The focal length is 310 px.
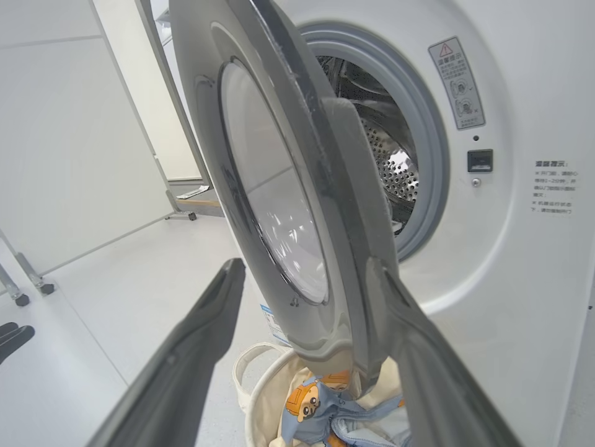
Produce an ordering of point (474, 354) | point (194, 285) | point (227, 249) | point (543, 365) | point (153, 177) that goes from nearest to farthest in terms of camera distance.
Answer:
point (543, 365)
point (474, 354)
point (194, 285)
point (227, 249)
point (153, 177)

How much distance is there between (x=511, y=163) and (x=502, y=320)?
0.18m

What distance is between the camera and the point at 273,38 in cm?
12.3

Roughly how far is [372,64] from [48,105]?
201.5cm

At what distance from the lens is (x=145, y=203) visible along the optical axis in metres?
2.12

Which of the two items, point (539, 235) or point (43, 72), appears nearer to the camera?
point (539, 235)

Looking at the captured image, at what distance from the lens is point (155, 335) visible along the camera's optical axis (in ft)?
3.36

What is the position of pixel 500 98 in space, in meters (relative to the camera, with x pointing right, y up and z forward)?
(0.171, 0.106, 0.249)

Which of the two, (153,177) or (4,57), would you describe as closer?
(4,57)

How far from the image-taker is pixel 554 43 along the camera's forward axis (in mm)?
205

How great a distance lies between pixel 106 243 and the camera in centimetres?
196.4

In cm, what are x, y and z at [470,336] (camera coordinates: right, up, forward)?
(21.3, -14.0, 36.9)

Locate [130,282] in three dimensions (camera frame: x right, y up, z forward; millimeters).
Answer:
(-806, -283, 1477)

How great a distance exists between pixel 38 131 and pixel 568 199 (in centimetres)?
218.5

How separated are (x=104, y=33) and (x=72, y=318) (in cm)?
163.7

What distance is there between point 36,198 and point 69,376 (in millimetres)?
1196

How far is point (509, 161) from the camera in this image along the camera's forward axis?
0.883 feet

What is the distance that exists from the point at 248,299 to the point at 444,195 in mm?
815

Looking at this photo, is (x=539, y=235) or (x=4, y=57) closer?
(x=539, y=235)

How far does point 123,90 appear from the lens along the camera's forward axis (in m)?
1.92

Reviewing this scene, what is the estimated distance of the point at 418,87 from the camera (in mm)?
298

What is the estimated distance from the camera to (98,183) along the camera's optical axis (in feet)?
6.17

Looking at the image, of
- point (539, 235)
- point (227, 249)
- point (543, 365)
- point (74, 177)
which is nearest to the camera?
point (539, 235)
